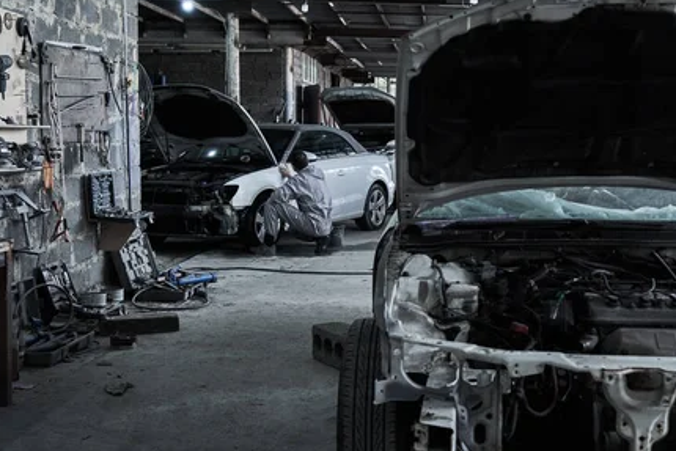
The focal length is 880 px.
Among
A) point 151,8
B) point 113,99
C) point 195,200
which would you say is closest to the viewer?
point 113,99

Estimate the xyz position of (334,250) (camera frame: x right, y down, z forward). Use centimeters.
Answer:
(-5, 30, 1058)

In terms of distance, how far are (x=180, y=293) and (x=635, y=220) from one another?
14.3 ft

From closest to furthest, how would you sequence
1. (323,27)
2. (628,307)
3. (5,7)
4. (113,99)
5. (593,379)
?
(593,379) < (628,307) < (5,7) < (113,99) < (323,27)

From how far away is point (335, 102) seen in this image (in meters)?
14.0

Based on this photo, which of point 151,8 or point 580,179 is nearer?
point 580,179

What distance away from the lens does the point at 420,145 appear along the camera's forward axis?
365 centimetres

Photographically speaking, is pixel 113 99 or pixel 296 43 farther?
pixel 296 43

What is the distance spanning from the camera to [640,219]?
4367mm

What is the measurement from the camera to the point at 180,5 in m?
17.0

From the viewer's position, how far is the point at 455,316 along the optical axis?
10.3 feet

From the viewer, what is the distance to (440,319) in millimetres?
3108

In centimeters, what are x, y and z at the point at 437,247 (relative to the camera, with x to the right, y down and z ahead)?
(41, 9, 365)

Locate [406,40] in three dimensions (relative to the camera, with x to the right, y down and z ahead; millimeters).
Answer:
(241, -651, 3109)

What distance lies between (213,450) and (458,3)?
12.8m

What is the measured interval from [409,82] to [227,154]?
736 cm

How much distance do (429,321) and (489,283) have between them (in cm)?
54

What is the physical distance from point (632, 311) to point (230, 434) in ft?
6.61

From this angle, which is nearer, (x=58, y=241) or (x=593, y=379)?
(x=593, y=379)

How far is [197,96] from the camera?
1009 cm

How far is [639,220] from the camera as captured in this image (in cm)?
410

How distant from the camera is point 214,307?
724 centimetres

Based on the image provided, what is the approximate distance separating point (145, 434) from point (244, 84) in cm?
1782
